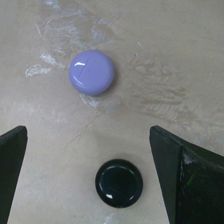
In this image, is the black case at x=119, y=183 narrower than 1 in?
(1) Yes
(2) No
(2) No
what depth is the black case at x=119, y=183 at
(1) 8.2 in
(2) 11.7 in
(1) 8.2 in
